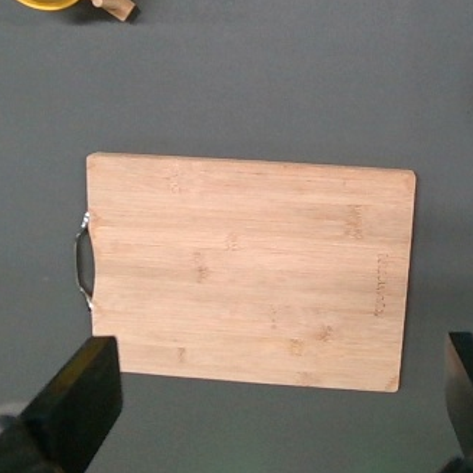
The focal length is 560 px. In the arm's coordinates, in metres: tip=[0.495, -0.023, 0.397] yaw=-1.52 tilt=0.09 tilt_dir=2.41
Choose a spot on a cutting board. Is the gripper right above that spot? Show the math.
Cutting board: at (244, 271)
Going straight down, the gripper lands at: (335, 159)
Offset right in the image ≈ -0.095 m
Offset up in the image ≈ -0.114 m
Image right, in the arm's axes = (cos(yaw), sin(yaw)) = (cos(-1.52), sin(-1.52)) = (0.051, -0.999)
Image up, in the arm's axes = (-sin(yaw), cos(yaw)) = (0.999, 0.051)
Move = offset right · image right + offset up · image up = -0.095 · (0.051, -0.999) + (-0.114) · (0.999, 0.051) = (-0.119, 0.089) m
Target = tip + move = (0.495, -0.023) + (-0.119, 0.089) = (0.376, 0.066) m
Length of the move = √((-0.119)² + 0.089²) = 0.149 m
Lined up (within 0.02 m)? 0.149 ≥ 0.02, so no
